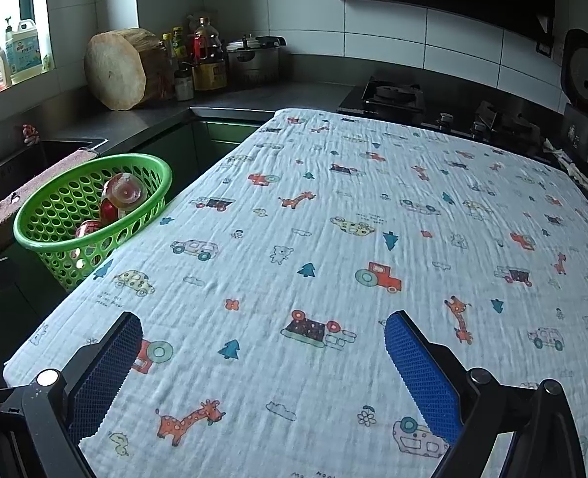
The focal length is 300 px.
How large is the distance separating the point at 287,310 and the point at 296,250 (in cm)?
7.6

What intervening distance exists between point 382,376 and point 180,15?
1370 mm

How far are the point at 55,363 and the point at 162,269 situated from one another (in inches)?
5.64

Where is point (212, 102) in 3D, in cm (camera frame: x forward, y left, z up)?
(85.4, 24.9, 42.8)

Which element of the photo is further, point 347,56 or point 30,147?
point 347,56

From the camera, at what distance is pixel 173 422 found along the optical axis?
166 mm

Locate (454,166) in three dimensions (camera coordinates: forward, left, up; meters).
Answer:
(0.489, -0.298, 0.129)

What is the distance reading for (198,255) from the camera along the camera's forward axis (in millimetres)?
298

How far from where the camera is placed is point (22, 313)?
41.6 cm

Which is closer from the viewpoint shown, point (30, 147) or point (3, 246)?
point (3, 246)

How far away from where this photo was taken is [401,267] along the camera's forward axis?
0.290m

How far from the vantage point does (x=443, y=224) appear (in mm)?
349

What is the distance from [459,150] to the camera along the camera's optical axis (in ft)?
1.828

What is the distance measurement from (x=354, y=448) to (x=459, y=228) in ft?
0.943

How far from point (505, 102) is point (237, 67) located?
3.578 ft

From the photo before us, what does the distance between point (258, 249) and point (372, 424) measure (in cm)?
20.0

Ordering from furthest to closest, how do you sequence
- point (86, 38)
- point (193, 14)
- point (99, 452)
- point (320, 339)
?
point (193, 14), point (86, 38), point (320, 339), point (99, 452)

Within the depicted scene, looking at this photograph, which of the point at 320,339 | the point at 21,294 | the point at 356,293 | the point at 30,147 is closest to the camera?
the point at 320,339

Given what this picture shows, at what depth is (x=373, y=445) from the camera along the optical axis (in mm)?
161

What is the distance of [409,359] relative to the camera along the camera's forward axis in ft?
0.291

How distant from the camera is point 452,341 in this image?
0.729ft

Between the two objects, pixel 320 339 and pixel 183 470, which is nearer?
pixel 183 470

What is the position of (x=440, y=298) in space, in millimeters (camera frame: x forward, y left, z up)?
(259, -139, -56)
